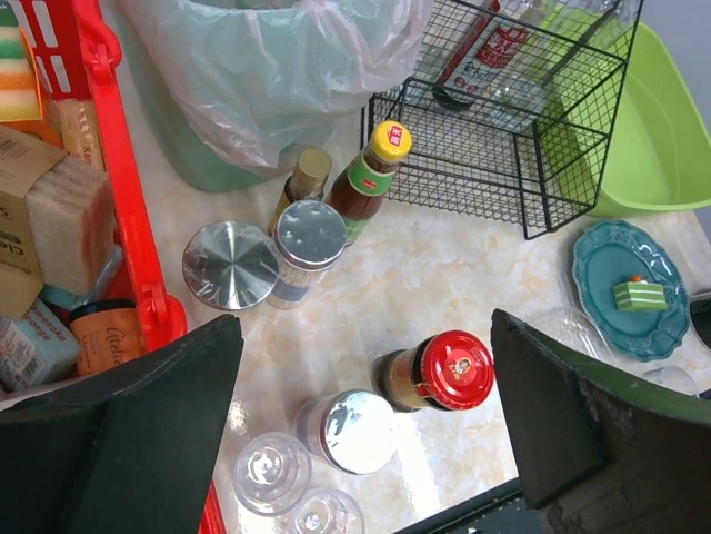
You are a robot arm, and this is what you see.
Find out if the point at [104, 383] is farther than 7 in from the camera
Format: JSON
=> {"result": false}
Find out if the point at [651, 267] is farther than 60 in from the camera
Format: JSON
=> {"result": false}
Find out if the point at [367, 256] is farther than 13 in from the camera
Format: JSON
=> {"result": true}
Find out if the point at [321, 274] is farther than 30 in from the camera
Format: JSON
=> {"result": false}
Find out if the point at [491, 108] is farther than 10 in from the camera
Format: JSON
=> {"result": true}
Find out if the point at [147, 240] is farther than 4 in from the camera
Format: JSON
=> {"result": true}
